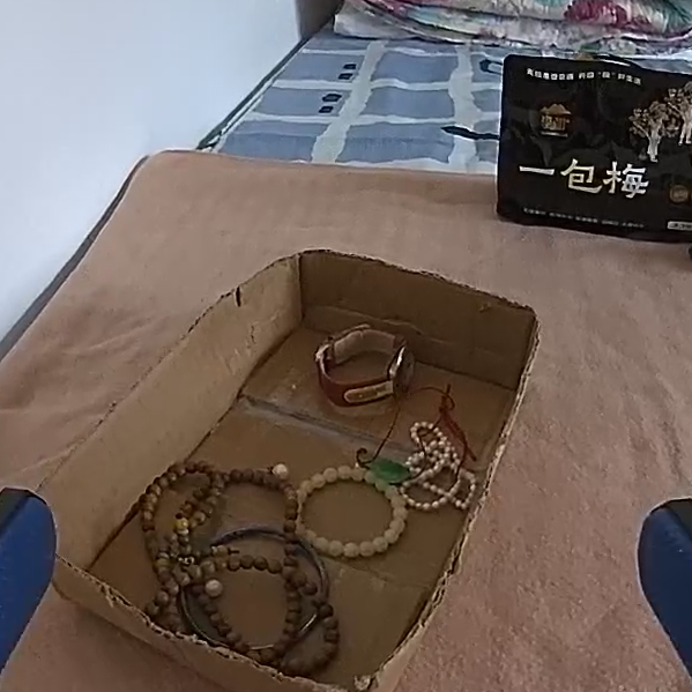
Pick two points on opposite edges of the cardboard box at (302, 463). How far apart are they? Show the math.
Physical span ≈ 18.6 cm
Opposite edges: (136, 387), (466, 539)
Apparent span = √((466 − 136)² + (539 − 387)²) = 363 px
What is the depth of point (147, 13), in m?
0.672
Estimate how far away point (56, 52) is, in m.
0.524
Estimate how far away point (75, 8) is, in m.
0.540
